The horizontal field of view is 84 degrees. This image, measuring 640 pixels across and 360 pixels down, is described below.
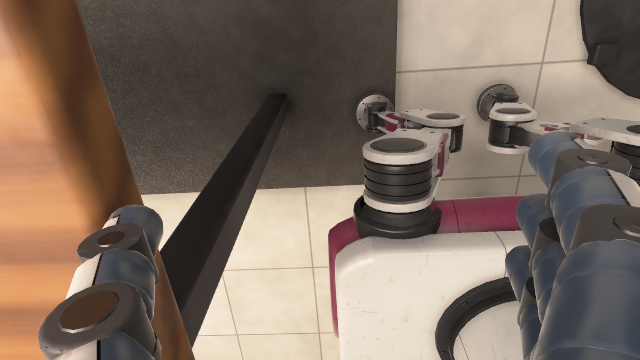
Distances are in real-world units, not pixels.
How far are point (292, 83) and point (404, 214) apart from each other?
531 millimetres

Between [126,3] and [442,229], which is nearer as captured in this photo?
[442,229]

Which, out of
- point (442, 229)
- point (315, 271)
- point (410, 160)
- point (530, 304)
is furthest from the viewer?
point (315, 271)

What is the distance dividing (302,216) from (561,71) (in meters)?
0.766

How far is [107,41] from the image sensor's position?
847 millimetres

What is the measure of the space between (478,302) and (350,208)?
0.618 metres

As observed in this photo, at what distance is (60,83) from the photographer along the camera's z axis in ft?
0.438

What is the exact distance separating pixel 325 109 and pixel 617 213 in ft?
2.807

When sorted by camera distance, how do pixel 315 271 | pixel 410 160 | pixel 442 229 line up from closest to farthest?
pixel 410 160 < pixel 442 229 < pixel 315 271

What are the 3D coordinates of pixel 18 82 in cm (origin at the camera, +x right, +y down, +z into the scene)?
(-10.7, -3.4, 12.6)

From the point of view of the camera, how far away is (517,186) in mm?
1000

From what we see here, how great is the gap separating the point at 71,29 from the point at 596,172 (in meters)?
0.182

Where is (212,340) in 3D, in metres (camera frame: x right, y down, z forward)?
(-0.399, 0.596, 1.319)

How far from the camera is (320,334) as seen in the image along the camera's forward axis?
1288mm

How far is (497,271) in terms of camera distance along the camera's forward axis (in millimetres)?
438

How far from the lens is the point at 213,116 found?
0.921 meters

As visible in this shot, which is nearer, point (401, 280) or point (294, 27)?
point (401, 280)

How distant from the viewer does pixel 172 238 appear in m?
0.343

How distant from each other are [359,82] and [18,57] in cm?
80.0

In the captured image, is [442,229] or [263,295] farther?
[263,295]

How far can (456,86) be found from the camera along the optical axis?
2.898 feet

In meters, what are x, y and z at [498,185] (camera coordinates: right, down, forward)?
(0.503, 0.015, 1.001)

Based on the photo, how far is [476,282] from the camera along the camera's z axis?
445mm
